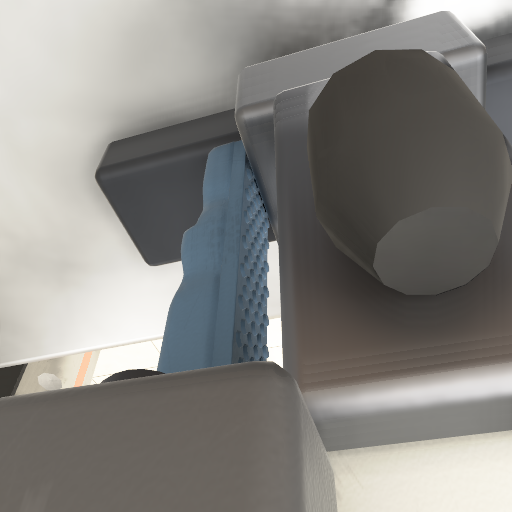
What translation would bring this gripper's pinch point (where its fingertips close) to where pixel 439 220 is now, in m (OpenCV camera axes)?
(0.016, 0.021, -0.090)

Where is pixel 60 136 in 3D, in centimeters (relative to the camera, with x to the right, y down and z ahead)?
(-6.8, -4.1, 16.5)

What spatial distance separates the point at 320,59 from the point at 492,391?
0.093m

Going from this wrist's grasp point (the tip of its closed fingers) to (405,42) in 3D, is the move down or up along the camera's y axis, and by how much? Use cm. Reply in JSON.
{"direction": "up", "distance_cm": 2.4}

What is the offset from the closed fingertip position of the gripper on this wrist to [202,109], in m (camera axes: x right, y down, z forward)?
(-0.019, -0.024, 0.023)

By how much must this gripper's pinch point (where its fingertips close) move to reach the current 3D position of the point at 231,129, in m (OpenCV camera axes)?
(-0.009, -0.015, 0.012)

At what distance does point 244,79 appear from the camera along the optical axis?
4.74 inches

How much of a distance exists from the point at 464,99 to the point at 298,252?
26mm

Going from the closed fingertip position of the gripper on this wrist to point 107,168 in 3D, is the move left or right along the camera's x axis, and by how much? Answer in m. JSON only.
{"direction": "left", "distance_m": 0.049}

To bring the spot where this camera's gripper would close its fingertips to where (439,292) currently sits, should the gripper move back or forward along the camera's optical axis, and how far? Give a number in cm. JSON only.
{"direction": "back", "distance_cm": 8.4}

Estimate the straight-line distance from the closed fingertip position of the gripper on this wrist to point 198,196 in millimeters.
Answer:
31

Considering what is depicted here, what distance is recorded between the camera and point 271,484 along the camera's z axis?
3.0 cm

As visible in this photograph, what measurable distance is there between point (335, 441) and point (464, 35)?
0.304 feet

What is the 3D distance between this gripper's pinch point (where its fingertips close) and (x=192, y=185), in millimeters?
30

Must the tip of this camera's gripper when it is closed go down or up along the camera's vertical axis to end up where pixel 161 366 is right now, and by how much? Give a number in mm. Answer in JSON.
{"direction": "down", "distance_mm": 43}

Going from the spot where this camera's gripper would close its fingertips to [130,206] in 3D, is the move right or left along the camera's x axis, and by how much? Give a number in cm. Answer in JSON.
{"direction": "left", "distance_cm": 4.3}

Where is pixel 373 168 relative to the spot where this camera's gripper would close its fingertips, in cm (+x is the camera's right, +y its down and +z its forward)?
(1.0, 1.6, -8.7)

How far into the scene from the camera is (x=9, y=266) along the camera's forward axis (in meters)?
0.208

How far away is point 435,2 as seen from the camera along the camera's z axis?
0.136 meters

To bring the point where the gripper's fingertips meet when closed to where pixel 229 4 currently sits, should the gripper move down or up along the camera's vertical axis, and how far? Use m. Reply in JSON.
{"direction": "up", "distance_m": 0.048}
